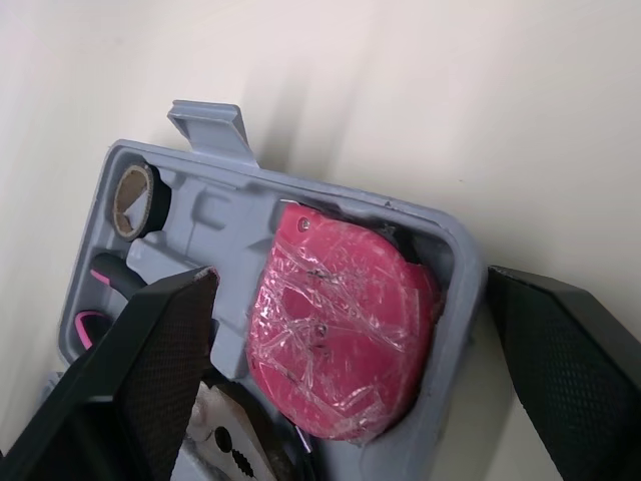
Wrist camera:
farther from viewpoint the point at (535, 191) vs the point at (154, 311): point at (535, 191)
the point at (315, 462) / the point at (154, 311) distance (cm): 7.9
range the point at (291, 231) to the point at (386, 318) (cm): 4.0
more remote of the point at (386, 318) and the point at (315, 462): point at (315, 462)
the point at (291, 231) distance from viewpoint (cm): 11.6
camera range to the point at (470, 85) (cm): 10.9
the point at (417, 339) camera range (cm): 8.7
